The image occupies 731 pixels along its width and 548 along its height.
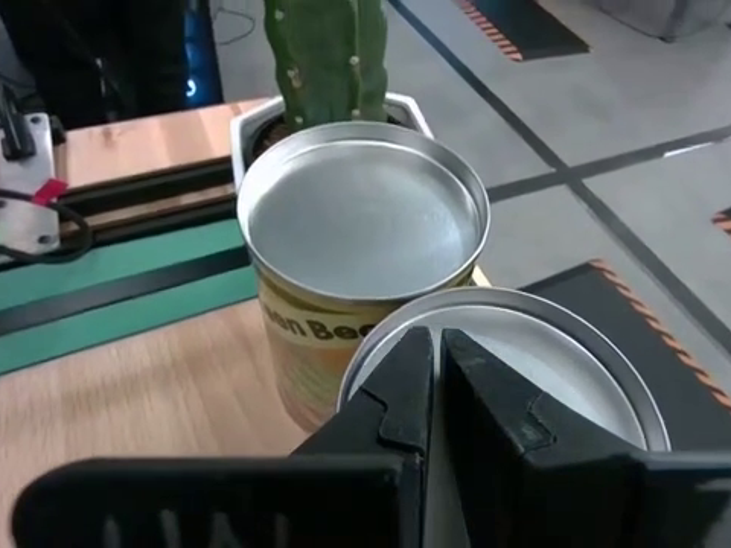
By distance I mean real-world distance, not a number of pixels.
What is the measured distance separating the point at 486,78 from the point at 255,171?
2401 mm

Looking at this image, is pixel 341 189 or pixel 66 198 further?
pixel 66 198

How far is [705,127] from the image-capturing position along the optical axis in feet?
6.855

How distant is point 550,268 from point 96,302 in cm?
151.7

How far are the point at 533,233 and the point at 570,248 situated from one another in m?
0.129

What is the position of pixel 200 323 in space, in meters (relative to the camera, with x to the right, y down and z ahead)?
(-0.072, 0.022, 0.223)

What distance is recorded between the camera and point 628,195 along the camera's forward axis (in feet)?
5.846

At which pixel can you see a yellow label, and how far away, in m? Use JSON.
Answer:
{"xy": [322, 332], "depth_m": 0.135}

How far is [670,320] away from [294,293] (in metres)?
1.606

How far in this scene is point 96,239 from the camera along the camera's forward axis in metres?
0.423

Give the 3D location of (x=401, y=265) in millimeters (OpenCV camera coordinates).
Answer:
(9, -2, 127)

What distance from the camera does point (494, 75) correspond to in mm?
2309

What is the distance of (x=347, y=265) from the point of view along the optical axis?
12.7cm

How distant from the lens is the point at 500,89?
2230 mm

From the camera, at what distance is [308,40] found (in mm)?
245

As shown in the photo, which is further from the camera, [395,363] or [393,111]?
[393,111]

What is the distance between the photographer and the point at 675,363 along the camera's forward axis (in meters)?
1.313

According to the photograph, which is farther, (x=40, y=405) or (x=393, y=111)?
(x=393, y=111)
